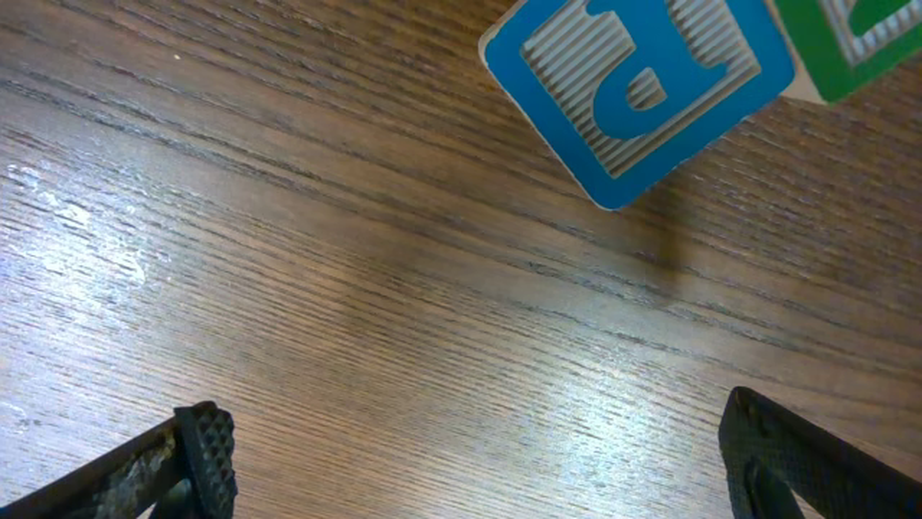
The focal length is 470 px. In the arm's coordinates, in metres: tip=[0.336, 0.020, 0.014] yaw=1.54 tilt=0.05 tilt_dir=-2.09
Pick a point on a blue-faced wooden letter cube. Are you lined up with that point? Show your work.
Blue-faced wooden letter cube: pixel (631, 77)
Where the gripper would land: (463, 354)
Offset right in the image ≈ 0.023 m
Offset up in the image ≈ 0.067 m
Image right, in the arm's axes = (cos(yaw), sin(yaw)) = (cos(1.54), sin(1.54)) = (0.031, 1.000)
Image up, in the arm's axes = (-sin(yaw), cos(yaw)) = (-1.000, 0.031)
Move = offset right · image right + offset up · image up = 0.023 · (0.031, 1.000) + 0.067 · (-1.000, 0.031) = (-0.066, 0.025) m
Target = tip + move = (0.336, 0.020) + (-0.066, 0.025) = (0.270, 0.045) m
Length of the move = √((-0.066)² + 0.025²) = 0.071 m
Lined up (within 0.02 m)? 0.071 ≥ 0.02, so no
